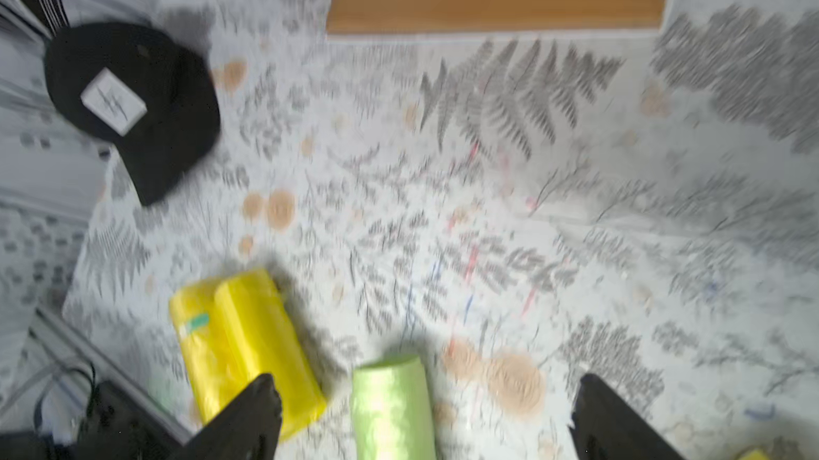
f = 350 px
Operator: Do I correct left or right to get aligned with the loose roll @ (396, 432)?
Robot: Left.
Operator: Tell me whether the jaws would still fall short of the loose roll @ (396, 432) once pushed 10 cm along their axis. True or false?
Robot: False.
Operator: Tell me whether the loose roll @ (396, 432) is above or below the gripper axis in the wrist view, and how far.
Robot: Down by 14.7 cm.
